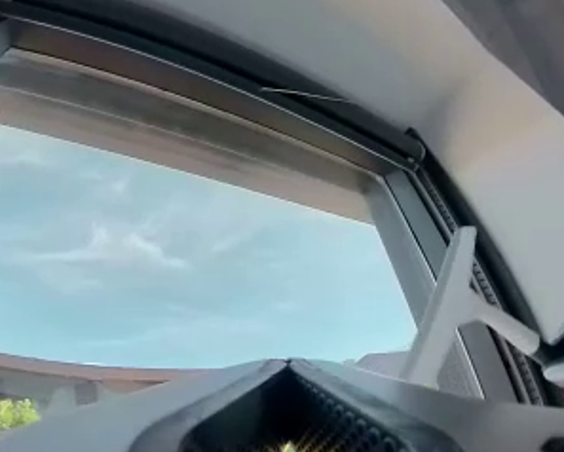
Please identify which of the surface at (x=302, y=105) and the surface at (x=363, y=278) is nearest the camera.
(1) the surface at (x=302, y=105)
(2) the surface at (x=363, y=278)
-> (1)
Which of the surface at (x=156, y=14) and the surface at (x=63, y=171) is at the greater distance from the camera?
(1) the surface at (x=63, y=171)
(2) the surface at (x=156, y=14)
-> (1)
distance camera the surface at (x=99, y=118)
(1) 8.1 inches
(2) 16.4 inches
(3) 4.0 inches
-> (2)
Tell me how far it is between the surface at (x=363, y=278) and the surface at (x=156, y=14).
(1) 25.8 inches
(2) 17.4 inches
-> (1)
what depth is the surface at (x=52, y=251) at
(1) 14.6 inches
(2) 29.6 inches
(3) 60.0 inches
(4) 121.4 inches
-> (1)
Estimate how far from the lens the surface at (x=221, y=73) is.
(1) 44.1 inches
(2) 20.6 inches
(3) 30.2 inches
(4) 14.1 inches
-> (4)
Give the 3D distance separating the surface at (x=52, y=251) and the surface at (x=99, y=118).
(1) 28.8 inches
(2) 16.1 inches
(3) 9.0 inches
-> (3)
